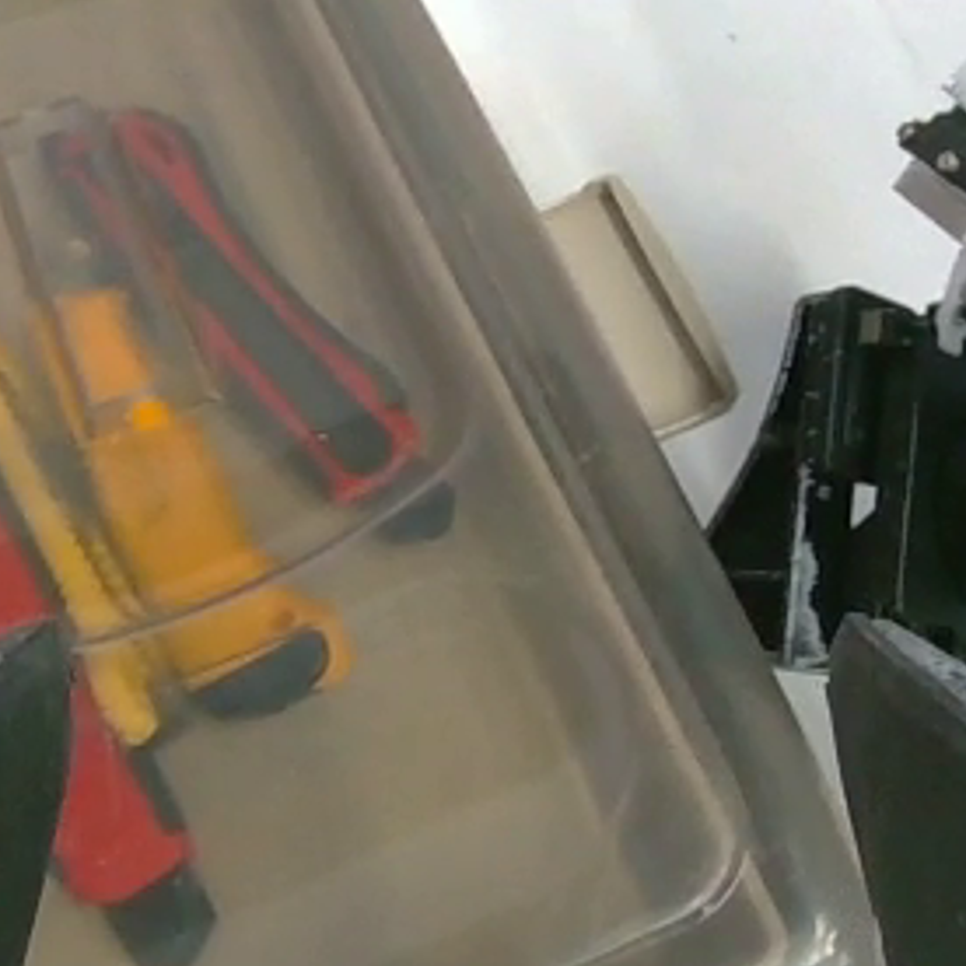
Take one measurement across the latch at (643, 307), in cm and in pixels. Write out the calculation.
True size ~ 10.2 cm
Endpoints: (579, 189), (706, 423)
Size in the image = sqrt((706 - 579)**2 + (423 - 189)**2) = 266 px
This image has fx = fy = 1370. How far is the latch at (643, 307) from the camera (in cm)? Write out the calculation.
Depth = focal length * true size / size in the image = 1370 * 10.2 / 266 = 52.5 cm
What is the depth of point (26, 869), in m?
0.135
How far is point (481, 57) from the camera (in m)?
0.581
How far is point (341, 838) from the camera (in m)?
0.310
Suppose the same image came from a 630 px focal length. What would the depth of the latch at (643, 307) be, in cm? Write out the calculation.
Depth = focal length * true size / size in the image = 630 * 10.2 / 266 = 24.2 cm
